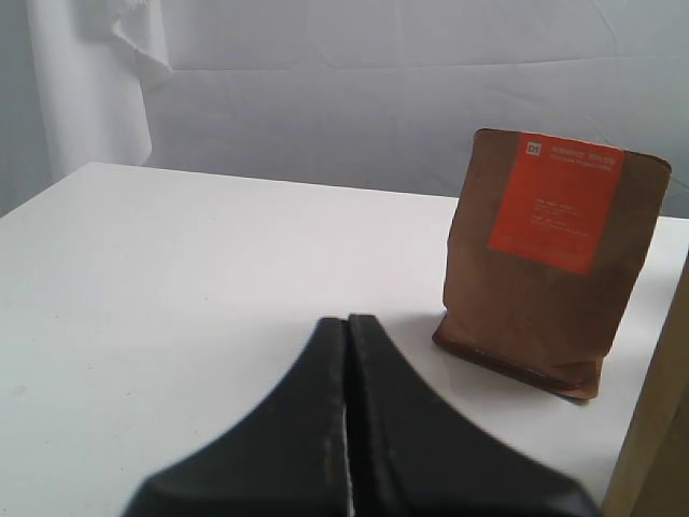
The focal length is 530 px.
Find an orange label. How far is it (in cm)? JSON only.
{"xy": [549, 259], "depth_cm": 34.6}
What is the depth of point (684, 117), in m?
0.762
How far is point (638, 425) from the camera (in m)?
0.259
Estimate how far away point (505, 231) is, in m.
0.357
